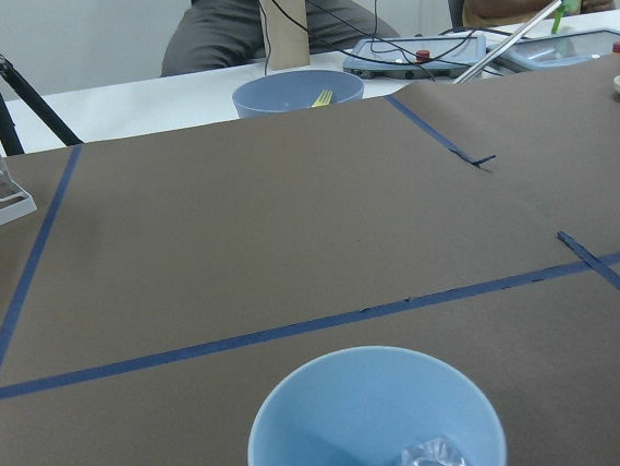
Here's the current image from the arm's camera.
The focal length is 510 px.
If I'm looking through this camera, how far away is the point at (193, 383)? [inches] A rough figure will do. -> Roughly 11 in
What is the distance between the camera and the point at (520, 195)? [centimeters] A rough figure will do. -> Roughly 43 cm
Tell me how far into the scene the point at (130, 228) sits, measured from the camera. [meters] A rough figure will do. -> Roughly 0.44 m
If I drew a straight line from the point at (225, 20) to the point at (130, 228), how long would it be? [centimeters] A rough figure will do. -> Roughly 109 cm
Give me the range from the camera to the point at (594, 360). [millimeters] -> Roughly 278 mm
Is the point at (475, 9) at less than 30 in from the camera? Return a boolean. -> False
